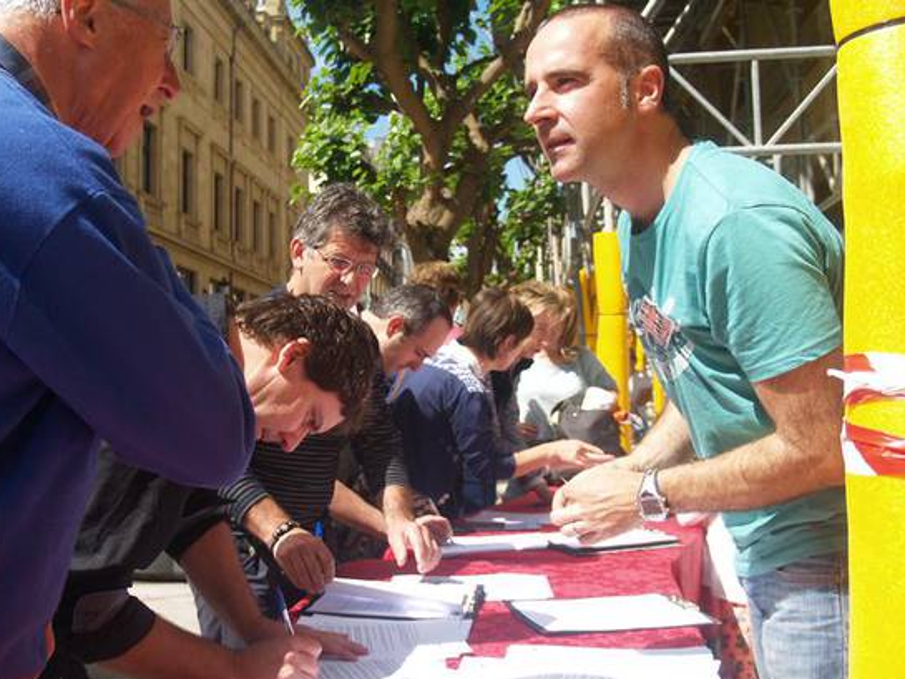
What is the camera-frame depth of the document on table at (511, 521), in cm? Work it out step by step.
Edge pixels: (462, 520), (551, 524)
Physical size across the line of sight ~ 33.2 cm
Apparent size = sqrt((551 - 462)**2 + (524 - 520)**2) = 89 px
Focal length ~ 960 px
Depth = focal length * physical size / apparent size = 960 * 33.2 / 89 = 358.1 cm
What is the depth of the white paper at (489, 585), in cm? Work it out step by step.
Edge pixels: (391, 581), (550, 581)
Physical size across the line of sight ~ 39.2 cm
Apparent size = 550 - 391 = 159 px
Depth = focal length * physical size / apparent size = 960 * 39.2 / 159 = 236.7 cm
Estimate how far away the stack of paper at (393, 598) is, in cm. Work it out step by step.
Edge pixels: (319, 596), (478, 604)
Physical size across the line of sight ~ 35.9 cm
Apparent size = sqrt((478 - 319)**2 + (604 - 596)**2) = 159 px
Depth = focal length * physical size / apparent size = 960 * 35.9 / 159 = 216.8 cm
